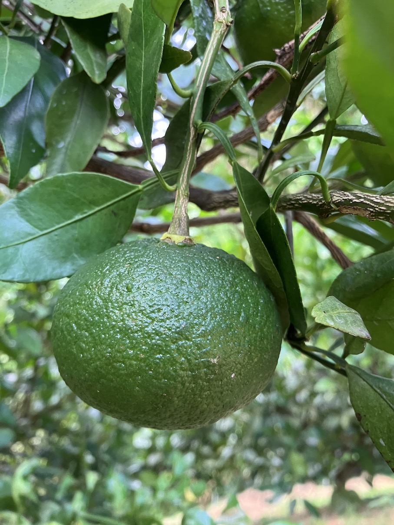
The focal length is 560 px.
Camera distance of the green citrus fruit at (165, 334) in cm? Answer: 16.6 cm
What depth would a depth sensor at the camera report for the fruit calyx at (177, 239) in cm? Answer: 19.3 cm
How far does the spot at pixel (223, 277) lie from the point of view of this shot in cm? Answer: 17.9 cm
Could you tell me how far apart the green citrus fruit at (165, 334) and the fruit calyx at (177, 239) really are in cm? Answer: 4.0 cm
